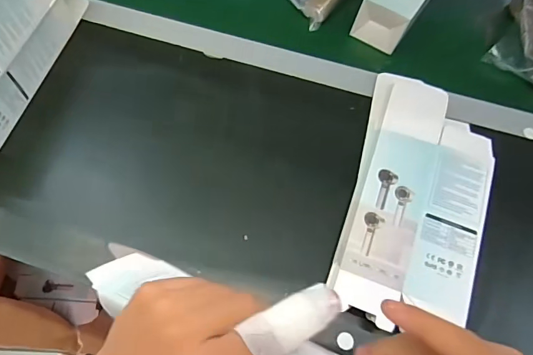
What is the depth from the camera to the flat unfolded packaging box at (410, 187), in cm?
41.0
